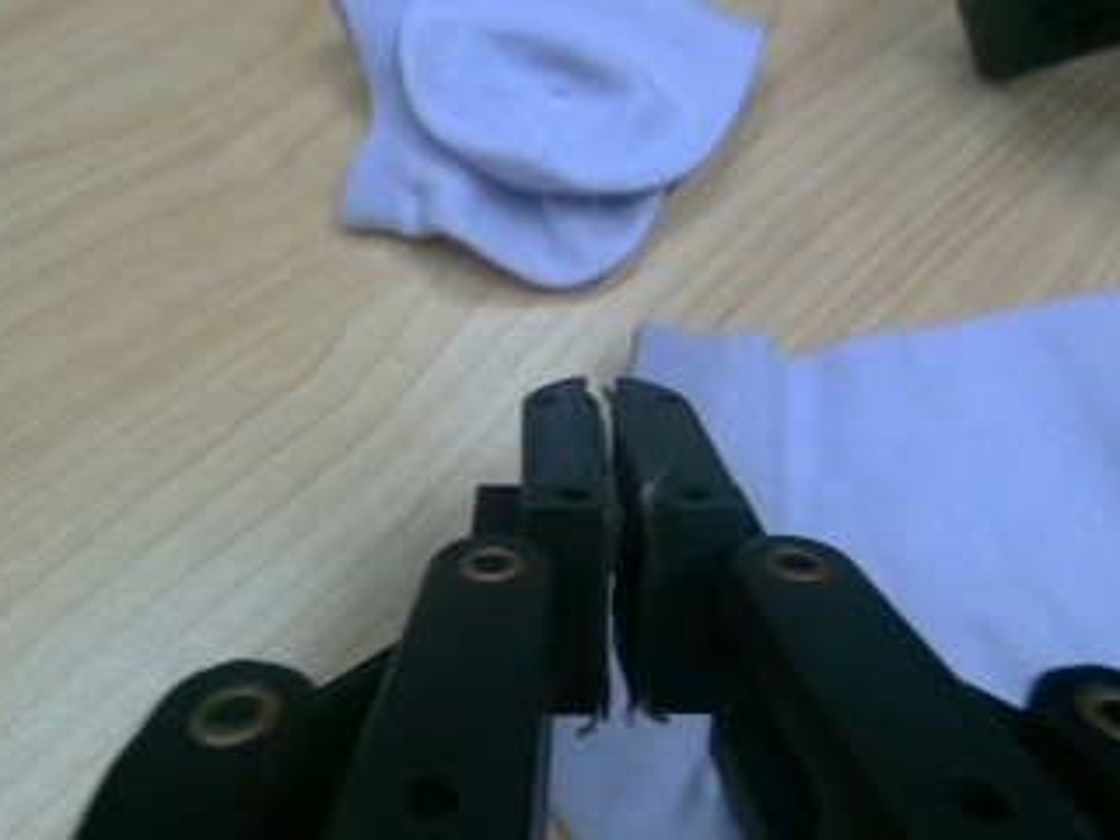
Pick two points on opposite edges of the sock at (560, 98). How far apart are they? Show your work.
Actual size ≈ 7.7 cm
Endpoints: (411, 98), (740, 98)
Apparent size = 740 - 411 = 329 px
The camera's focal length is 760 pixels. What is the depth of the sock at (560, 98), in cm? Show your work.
Distance from the camera = focal length × actual size / apparent size = 760 × 7.7 / 329 = 17.8 cm
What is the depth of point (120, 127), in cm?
18.6
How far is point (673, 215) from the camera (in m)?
0.18
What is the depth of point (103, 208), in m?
0.17
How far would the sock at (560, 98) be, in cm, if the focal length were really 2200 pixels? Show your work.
Distance from the camera = focal length × actual size / apparent size = 2200 × 7.7 / 329 = 51.5 cm
